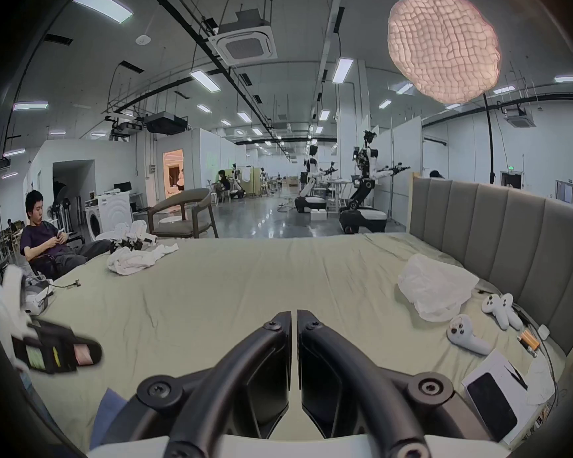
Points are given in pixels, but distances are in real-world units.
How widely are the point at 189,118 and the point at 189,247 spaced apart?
7.857 metres

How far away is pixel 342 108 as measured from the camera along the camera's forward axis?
517.2 cm

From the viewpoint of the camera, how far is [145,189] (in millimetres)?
6072

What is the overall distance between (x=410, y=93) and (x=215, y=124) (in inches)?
326.19

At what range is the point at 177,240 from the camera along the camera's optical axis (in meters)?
1.082

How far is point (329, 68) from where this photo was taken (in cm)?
484.8

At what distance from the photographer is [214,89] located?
3.964 m

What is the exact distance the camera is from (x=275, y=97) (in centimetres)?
667.9

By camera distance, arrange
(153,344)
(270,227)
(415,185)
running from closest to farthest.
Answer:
(153,344)
(415,185)
(270,227)

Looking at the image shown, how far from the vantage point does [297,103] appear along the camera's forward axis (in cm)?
696.9

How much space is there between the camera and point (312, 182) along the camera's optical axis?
4.064 m

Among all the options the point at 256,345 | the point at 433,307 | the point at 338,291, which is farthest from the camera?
the point at 338,291

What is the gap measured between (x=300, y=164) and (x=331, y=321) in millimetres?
7419

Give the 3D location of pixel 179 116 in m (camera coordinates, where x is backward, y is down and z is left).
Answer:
(-5.787, -4.411, 4.265)

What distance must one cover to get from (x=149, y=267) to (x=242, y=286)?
499 millimetres

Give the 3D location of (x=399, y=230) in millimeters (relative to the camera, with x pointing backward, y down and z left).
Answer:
(-2615, 25, -1779)

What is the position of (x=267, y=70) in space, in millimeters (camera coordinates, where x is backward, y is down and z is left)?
(-5148, -5626, 765)

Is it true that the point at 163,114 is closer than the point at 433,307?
No

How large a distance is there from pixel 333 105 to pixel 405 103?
11.074ft

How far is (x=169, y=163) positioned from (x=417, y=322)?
28.481 ft

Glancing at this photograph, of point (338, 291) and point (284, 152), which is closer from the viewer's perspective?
point (338, 291)

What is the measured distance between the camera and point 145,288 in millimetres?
541

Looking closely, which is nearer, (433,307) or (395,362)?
(395,362)
